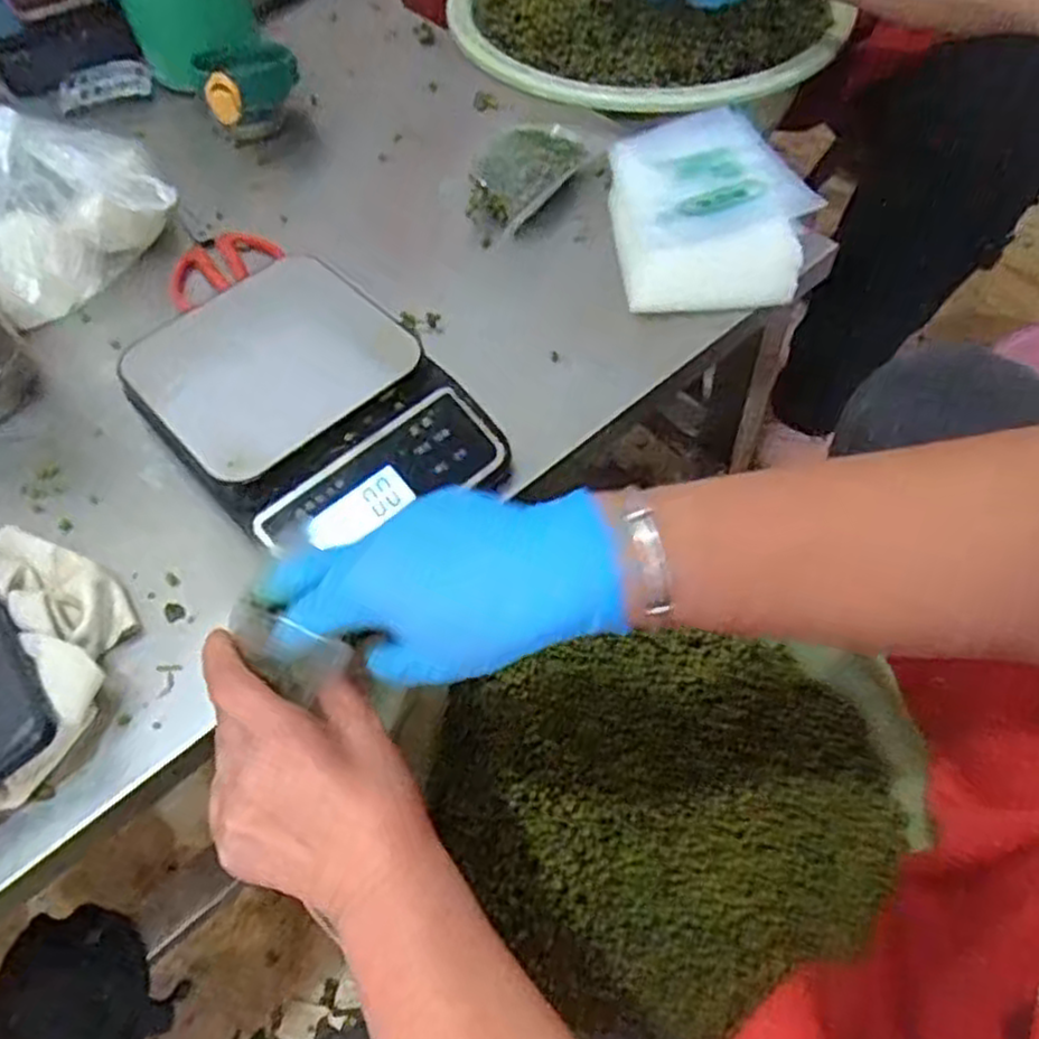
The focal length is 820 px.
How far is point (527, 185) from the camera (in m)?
0.616
